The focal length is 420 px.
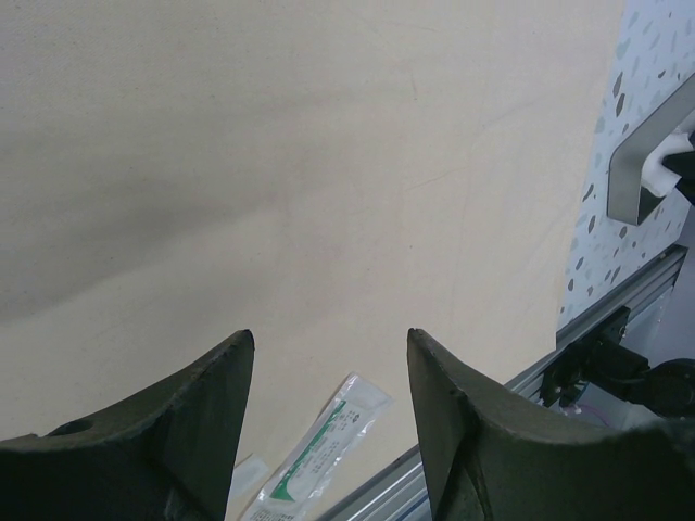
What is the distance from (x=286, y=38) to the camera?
0.572 ft

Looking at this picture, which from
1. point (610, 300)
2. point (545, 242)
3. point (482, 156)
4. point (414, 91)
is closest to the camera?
point (414, 91)

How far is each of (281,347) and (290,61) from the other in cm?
14.7

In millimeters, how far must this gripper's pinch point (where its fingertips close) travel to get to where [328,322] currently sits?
106

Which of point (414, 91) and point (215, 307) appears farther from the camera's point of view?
point (414, 91)

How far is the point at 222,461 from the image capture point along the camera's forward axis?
0.108 meters

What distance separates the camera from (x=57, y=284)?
15.9cm

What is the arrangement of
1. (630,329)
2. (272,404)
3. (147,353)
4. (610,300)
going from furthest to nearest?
(630,329), (610,300), (272,404), (147,353)

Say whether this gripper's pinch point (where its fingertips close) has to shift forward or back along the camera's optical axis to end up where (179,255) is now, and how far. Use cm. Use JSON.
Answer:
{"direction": "forward", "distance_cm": 3.5}

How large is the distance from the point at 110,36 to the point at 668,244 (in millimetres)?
753

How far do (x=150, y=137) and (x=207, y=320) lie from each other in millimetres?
88

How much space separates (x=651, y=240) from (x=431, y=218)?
47.4 centimetres

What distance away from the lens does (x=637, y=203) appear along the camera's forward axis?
419mm

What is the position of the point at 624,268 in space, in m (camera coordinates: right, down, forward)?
(0.359, 0.006, 0.557)

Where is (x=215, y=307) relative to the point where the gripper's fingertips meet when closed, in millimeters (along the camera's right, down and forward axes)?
(-59, -3, 56)

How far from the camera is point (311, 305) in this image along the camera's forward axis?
24.0 centimetres

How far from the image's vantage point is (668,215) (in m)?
0.584

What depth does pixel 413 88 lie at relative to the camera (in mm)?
223

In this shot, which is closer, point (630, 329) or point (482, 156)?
point (482, 156)

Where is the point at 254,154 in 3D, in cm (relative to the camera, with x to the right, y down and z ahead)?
(-4.4, -4.8, 18.6)

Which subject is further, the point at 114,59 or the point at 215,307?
the point at 215,307

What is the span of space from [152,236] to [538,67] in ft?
0.852

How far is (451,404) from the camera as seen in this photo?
0.291ft

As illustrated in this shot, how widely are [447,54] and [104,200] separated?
0.606ft

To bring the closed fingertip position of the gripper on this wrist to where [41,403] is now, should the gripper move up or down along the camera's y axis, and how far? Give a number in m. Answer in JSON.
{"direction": "down", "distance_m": 0.033}

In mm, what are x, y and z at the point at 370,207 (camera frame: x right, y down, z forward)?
(9, -32, 239)

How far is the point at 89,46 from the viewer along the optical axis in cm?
13.7
